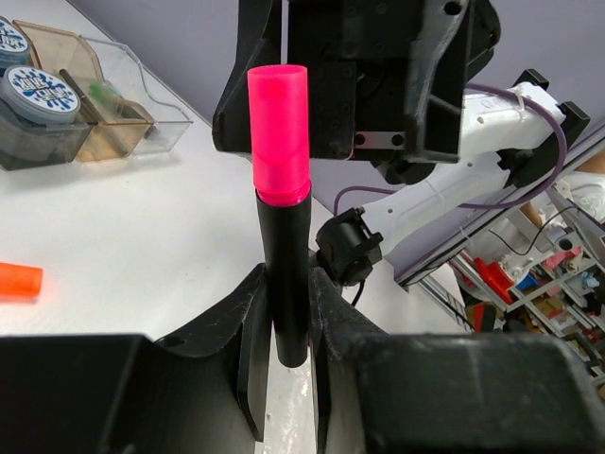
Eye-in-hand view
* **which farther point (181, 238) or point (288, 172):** Point (181, 238)
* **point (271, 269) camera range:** 12 cm
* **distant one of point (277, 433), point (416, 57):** Point (277, 433)
